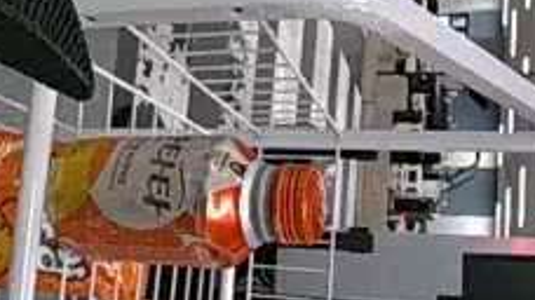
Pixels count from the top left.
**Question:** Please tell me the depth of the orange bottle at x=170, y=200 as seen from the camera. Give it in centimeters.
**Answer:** 22.6 centimeters

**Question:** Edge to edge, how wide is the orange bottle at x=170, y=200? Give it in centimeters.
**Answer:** 6.0 centimeters

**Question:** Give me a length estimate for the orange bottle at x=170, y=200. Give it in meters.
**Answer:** 0.134 meters

